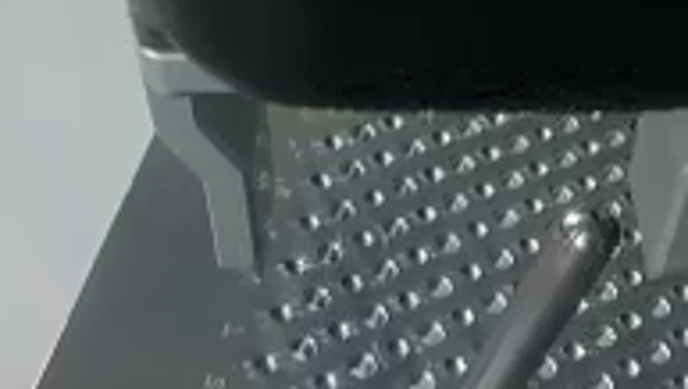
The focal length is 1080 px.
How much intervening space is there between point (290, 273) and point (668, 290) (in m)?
0.141

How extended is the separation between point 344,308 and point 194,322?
0.164 feet

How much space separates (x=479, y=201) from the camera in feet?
1.324

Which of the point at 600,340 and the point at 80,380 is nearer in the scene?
the point at 80,380

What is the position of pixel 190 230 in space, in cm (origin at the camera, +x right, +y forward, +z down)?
(-5.2, 36.8, 1.2)

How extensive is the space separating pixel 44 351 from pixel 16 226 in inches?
1.94

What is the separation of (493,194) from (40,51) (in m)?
0.181

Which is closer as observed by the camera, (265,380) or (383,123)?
(265,380)

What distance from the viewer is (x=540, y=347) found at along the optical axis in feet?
0.705

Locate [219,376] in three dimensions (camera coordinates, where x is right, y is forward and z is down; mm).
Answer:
(-38, 335, 56)

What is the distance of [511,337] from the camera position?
216 mm

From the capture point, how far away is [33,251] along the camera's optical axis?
1.165ft

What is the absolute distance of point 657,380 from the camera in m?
0.370

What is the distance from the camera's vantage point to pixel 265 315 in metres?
0.353

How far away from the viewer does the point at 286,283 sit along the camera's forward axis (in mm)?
362

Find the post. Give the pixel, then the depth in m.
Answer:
[504, 351], 0.220 m

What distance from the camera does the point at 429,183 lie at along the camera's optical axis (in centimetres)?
40.5
